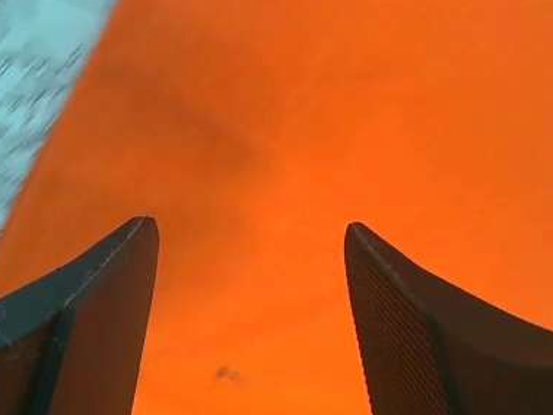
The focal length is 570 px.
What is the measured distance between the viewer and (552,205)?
22.9 centimetres

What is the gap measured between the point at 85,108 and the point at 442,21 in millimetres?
118

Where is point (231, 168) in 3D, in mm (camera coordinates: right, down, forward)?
(-15, -13, 189)

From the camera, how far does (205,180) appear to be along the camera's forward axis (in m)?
0.188

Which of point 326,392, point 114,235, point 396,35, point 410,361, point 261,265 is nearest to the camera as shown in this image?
point 410,361

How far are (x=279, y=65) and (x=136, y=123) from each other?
48mm

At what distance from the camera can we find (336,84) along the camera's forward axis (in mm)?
186

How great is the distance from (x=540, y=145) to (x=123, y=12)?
157mm

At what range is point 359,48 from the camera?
183 millimetres

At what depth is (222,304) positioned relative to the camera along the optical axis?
8.28 inches

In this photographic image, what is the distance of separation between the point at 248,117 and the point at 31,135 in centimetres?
6.7

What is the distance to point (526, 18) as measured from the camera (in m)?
0.193

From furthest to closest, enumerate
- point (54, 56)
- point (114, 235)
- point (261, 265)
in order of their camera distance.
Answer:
1. point (261, 265)
2. point (54, 56)
3. point (114, 235)

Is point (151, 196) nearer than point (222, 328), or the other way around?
point (151, 196)

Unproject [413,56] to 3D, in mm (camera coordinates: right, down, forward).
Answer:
(45, -50, 188)

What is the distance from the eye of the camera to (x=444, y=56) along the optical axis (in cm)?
19.1

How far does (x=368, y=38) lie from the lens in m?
0.182

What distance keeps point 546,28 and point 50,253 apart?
0.184 m

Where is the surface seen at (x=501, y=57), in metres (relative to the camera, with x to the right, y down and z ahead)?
(0.077, -0.052, 0.196)

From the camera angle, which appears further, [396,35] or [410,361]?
[396,35]

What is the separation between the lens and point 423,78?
193 millimetres

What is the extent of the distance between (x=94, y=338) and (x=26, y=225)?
101mm

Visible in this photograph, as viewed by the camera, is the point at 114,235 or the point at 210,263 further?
the point at 210,263
